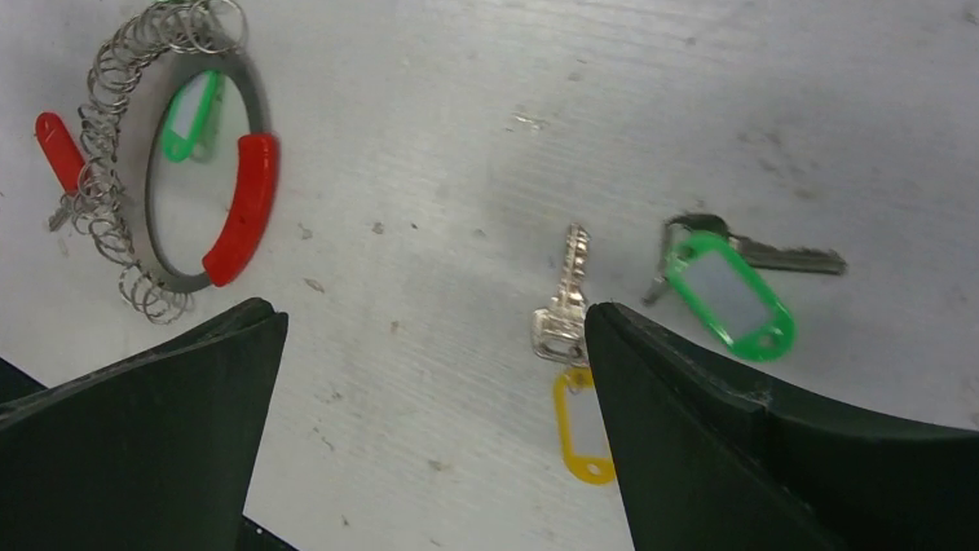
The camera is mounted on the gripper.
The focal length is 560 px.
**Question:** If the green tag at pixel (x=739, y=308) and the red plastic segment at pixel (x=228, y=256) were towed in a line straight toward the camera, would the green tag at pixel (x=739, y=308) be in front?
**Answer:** Yes

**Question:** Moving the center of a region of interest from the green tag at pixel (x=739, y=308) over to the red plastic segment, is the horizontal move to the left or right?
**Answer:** Left

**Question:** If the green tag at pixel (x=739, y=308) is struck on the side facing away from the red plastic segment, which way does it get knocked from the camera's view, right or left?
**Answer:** Left

